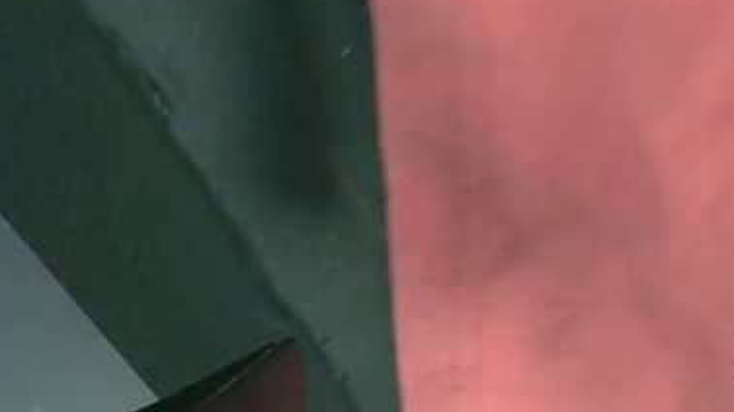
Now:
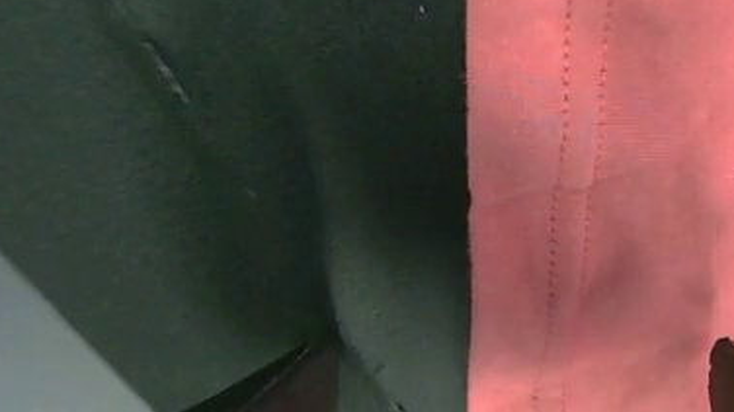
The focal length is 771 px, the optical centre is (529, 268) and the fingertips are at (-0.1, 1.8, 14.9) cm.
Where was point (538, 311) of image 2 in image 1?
[448, 289]
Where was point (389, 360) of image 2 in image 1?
[334, 332]
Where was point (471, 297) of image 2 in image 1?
[392, 276]
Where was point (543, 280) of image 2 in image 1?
[450, 262]
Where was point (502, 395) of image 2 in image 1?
[425, 363]
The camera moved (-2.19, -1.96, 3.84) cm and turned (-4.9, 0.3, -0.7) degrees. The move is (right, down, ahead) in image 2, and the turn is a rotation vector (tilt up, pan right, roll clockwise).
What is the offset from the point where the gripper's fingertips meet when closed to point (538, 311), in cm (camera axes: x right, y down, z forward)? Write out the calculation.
In image 1: (448, 289)
Lens distortion: small
With the camera's turn undone = (448, 289) rotated by (4.9, -0.3, 0.7) degrees = (444, 222)
Shift in x = 444 - 538 = -94 px
Pixels from centre = 444 - 529 = -85 px
Depth = (focal length × move right - pixels from centre × move ahead) / shift = (771 × (-2.19) - (-85) × 3.84) / (-94) = (-1688.49 - (-326.4)) / (-94) = -1362.09 / (-94) = 14.5 cm
Right of the camera = (x - centre x) × depth / focal length = (538 - 529) × 14.5 / 771 = 0.2 cm
Down from the camera = (y - centre y) × depth / focal length = (311 - 268) × 14.5 / 771 = 0.8 cm
Offset = (right, down, depth) - fingertips = (0.2, 0.8, 14.5) - (-0.1, 1.8, 14.9) = (0.3, -1.0, -0.4) cm
Between the fingers? yes
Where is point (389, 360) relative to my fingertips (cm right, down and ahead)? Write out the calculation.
In image 1: (334, 332)
Lens distortion: small
With the camera's turn undone = (334, 332) rotated by (4.9, -0.3, 0.7) degrees = (330, 264)
Shift in y = 264 - 360 = -96 px
Pixels from centre = 264 - 268 = -4 px
Depth = (focal length × move down - pixels from centre × move ahead) / shift = (771 × (-1.96) - (-4) × 3.84) / (-96) = (-1511.16 - (-15.36)) / (-96) = -1495.8 / (-96) = 15.6 cm
Right of the camera = (x - centre x) × depth / focal length = (389 - 529) × 15.6 / 771 = -2.8 cm
Down from the camera = (y - centre y) × depth / focal length = (360 - 268) × 15.6 / 771 = 1.9 cm
Offset = (right, down, depth) - fingertips = (-2.8, 1.9, 15.6) - (-0.1, 1.8, 14.9) = (-2.7, 0.1, 0.7) cm
Between the fingers? maybe
